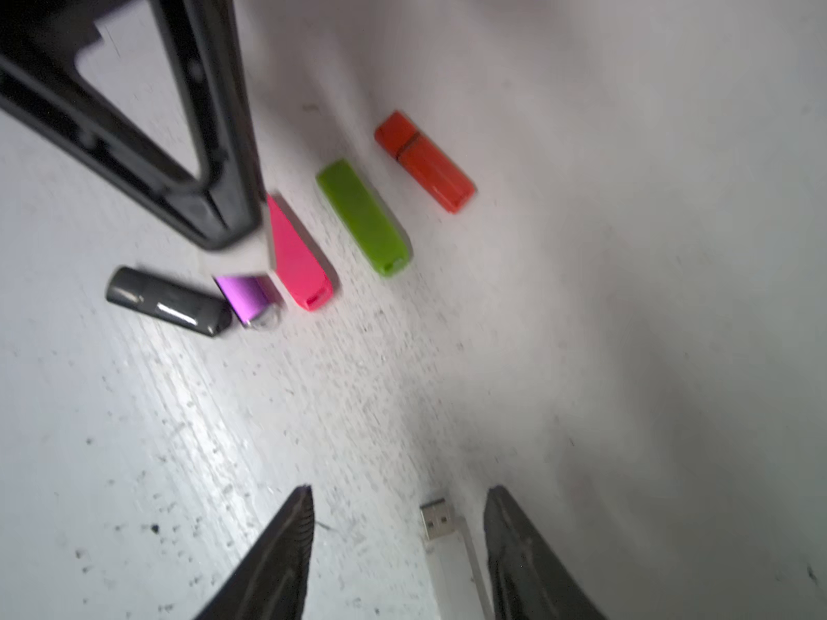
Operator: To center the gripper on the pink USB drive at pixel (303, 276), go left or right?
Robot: left
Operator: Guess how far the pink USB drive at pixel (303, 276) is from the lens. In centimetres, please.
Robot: roughly 15.8 cm
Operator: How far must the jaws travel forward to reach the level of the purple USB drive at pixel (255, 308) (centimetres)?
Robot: roughly 7.6 cm
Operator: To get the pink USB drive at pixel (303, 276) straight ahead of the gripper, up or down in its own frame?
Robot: up
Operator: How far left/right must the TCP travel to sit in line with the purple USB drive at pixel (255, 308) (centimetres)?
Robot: 6.5 cm left
